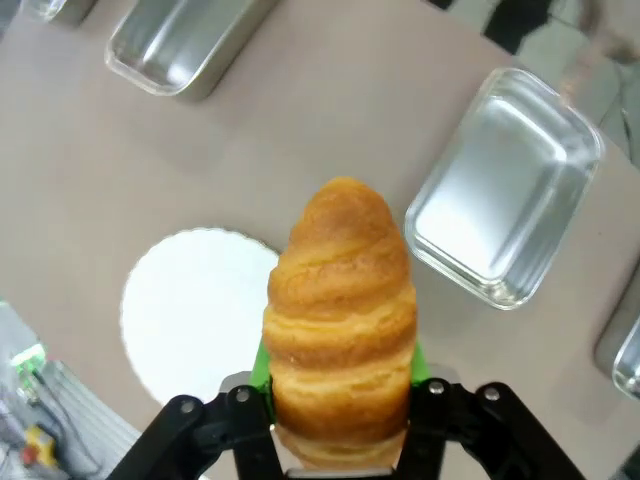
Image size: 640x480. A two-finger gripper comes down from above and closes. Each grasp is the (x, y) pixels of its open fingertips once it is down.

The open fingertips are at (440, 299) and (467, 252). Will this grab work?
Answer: Yes

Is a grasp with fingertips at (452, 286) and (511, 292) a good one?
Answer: No

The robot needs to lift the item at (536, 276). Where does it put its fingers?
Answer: [[433, 136], [463, 156]]

